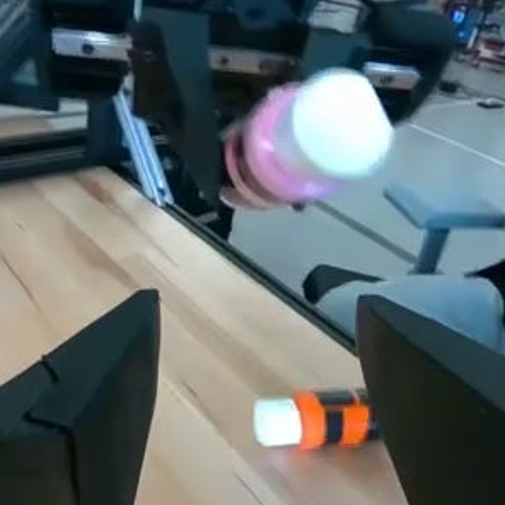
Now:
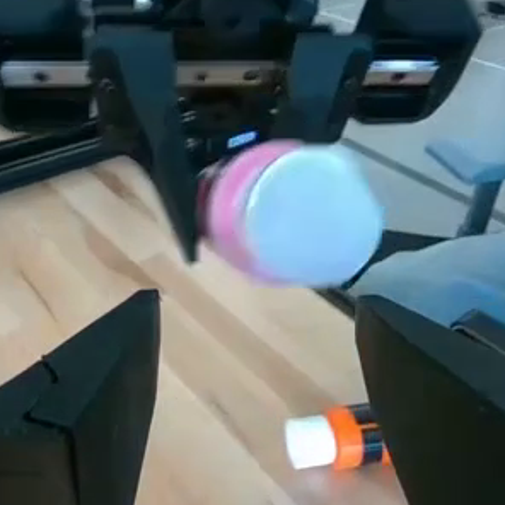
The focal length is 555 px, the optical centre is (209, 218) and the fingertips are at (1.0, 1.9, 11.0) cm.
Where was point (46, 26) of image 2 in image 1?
[104, 0]
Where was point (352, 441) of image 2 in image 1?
[316, 423]
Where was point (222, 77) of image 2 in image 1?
[240, 64]
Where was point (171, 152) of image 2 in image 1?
[201, 113]
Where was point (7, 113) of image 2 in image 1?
[51, 80]
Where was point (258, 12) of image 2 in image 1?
[277, 10]
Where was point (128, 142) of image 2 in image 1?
[156, 113]
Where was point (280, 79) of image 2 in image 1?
[287, 70]
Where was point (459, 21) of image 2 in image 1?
[443, 34]
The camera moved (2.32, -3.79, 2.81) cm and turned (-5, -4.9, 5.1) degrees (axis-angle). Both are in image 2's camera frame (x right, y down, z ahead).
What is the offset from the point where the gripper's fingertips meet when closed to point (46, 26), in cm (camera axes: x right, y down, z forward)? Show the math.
Match in image 1: (104, 0)
Lens distortion: small
Without the rotation = (104, 0) rotated by (5, 4.9, -5.1) degrees = (128, -46)
Shift in x = 128 − 46 = 82 px
Pixels from centre = 128 − 209 = -81 px
Depth = (focal length × move right − pixels from centre × move ahead) / shift = (555 × 2.32 − (-81) × 2.81) / 82 = (1287.6 − (-227.61)) / 82 = 1515.21 / 82 = 18.5 cm
Right of the camera = (x − centre x) × depth / focal length = (46 − 209) × 18.5 / 555 = -5.4 cm
Down from the camera = (y − centre y) × depth / focal length = (26 − 218) × 18.5 / 555 = -6.4 cm
Offset = (right, down, depth) − fingertips = (-5.4, -6.4, 18.5) − (1.0, 1.9, 11.0) = (-6.4, -8.3, 7.5) cm
Between the fingers? no
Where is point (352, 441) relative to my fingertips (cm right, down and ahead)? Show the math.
Match in image 1: (316, 423)
Lens distortion: small
Without the rotation = (316, 423) rotated by (5, 4.9, -5.1) degrees = (378, 361)
Shift in y = 361 − 441 = -80 px
Pixels from centre = 361 − 218 = 143 px
Depth = (focal length × move down − pixels from centre × move ahead) / shift = (555 × (-3.79) − 143 × 2.81) / (-80) = (-2103.45 − 401.83) / (-80) = -2505.28 / (-80) = 31.3 cm
Right of the camera = (x − centre x) × depth / focal length = (352 − 209) × 31.3 / 555 = 8.1 cm
Down from the camera = (y − centre y) × depth / focal length = (441 − 218) × 31.3 / 555 = 12.6 cm
Offset = (right, down, depth) − fingertips = (8.1, 12.6, 31.3) − (1.0, 1.9, 11.0) = (7.1, 10.7, 20.3) cm
Between the fingers? no
